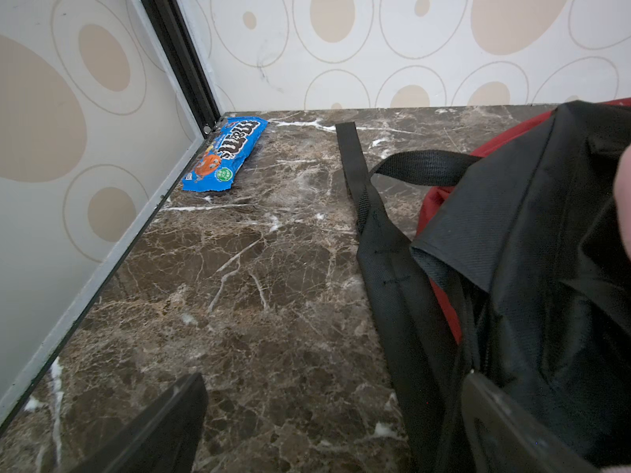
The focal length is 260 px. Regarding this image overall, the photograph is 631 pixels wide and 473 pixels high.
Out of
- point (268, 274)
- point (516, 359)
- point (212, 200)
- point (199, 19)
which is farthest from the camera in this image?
point (199, 19)

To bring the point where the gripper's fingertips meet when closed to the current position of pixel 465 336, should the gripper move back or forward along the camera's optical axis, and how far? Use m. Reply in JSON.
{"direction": "forward", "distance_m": 0.024}

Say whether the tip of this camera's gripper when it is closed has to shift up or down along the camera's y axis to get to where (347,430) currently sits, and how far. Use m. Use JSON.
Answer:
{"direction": "down", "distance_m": 0.052}

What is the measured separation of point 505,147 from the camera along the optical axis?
17.0cm

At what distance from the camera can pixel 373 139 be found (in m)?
0.324

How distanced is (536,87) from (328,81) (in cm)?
29.7

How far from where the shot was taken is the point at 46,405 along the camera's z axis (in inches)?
7.18

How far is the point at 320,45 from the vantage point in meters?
0.364

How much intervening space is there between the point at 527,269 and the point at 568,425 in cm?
6.3

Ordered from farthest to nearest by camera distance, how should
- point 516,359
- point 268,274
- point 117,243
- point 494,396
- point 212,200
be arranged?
point 117,243 > point 212,200 > point 268,274 > point 516,359 > point 494,396

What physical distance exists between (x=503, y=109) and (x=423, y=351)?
1.087 feet

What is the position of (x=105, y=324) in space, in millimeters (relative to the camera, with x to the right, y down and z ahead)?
(-159, 63, 214)

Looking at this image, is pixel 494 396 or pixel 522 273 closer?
pixel 494 396

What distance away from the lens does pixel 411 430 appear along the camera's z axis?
0.465 ft

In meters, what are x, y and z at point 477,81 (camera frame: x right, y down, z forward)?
(0.234, -0.209, 0.364)

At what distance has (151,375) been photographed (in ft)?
0.605

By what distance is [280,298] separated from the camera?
0.206 metres

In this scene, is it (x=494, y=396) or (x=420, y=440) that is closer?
(x=494, y=396)

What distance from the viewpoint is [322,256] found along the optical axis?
225mm

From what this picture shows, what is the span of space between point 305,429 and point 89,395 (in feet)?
0.474

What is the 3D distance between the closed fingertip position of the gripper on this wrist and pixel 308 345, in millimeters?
88

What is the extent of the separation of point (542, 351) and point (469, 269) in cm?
4.4

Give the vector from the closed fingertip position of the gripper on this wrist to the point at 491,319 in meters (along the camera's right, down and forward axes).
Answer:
(0.076, -0.013, 0.024)

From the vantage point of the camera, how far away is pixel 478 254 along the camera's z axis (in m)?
0.133

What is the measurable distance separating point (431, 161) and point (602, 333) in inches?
5.36

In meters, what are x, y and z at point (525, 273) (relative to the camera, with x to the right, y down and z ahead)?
(0.106, 0.017, 0.127)

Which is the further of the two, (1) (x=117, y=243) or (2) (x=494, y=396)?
(1) (x=117, y=243)
